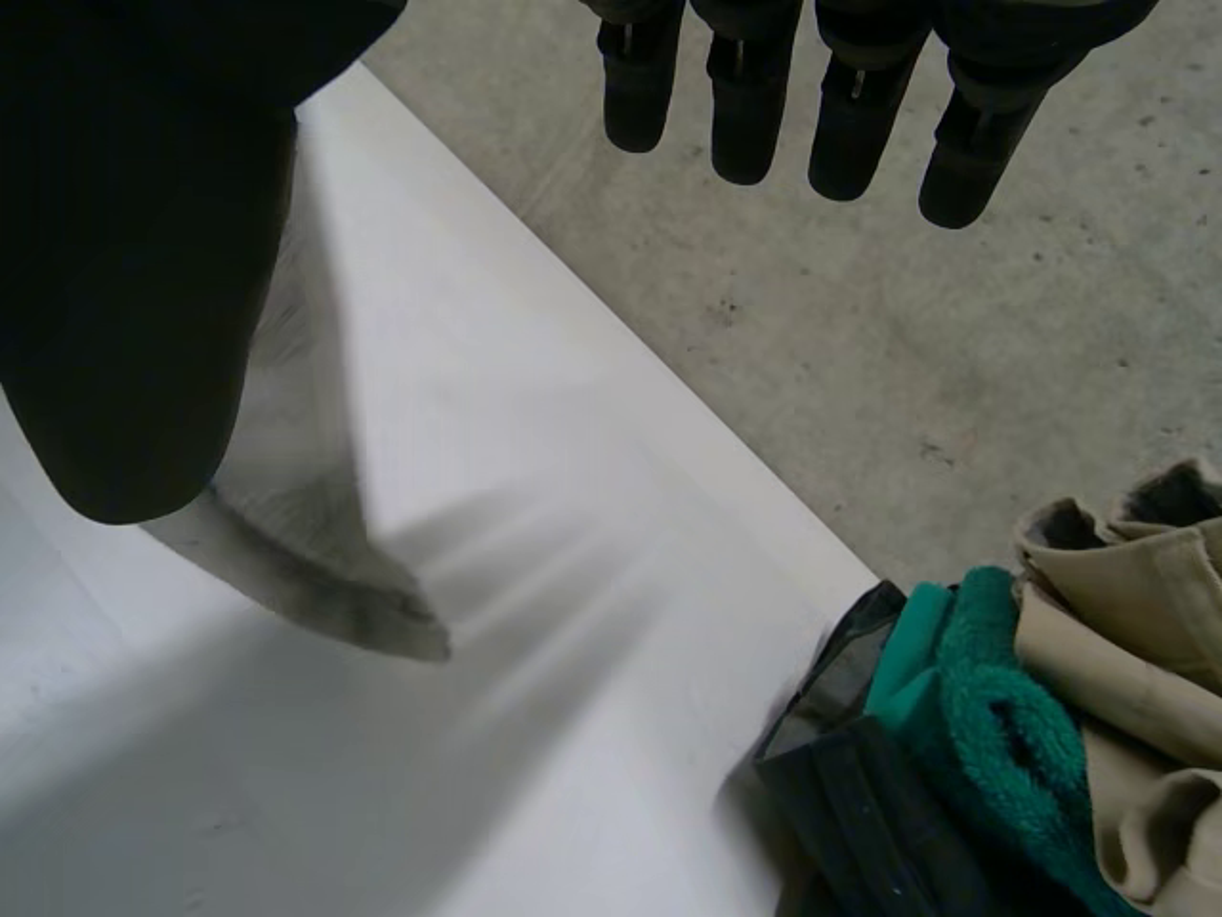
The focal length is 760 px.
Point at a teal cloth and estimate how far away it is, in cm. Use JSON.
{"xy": [995, 744], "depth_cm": 20.8}
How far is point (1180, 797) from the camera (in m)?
0.171
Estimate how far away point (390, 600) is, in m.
0.244
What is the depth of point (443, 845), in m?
0.194
